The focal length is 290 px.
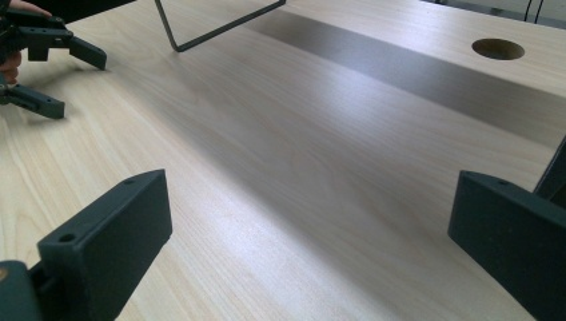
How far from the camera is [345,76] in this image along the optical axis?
1.199 feet

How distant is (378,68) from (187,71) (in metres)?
0.254

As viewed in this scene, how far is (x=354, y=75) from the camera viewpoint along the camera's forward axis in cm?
36.7

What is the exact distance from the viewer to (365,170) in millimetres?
262

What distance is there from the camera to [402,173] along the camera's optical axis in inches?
10.14

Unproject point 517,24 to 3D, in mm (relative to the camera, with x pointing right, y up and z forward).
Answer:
(347, 200, 426)

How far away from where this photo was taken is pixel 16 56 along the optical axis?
1.221 feet

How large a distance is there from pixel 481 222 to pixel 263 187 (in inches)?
7.50

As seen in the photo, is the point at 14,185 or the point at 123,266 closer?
the point at 123,266

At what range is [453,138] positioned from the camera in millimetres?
281

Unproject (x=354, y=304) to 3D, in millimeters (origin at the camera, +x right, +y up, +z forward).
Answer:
(47, -93, 188)

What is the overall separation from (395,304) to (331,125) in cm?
17.9

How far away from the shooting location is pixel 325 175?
0.262 metres

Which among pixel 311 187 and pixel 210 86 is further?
pixel 210 86

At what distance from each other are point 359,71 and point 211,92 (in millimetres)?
190

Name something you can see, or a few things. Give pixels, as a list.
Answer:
- rack foot bar (222, 30)

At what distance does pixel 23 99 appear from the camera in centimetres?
32.5
